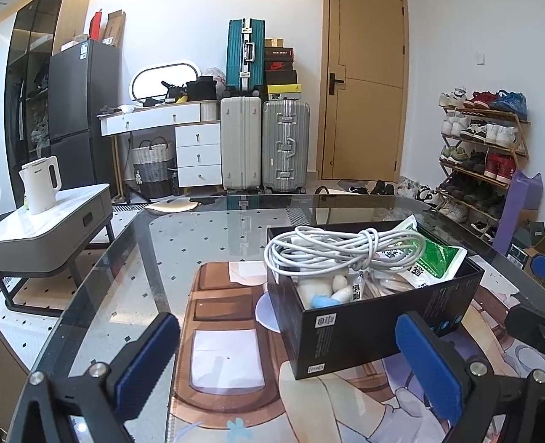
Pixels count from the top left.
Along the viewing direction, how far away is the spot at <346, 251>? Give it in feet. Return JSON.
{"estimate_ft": 0.6}
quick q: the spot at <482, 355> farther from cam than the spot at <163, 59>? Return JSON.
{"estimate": false}
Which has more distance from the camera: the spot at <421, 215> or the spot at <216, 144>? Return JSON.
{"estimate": "spot at <216, 144>"}
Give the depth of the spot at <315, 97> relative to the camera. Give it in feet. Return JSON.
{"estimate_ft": 7.2}
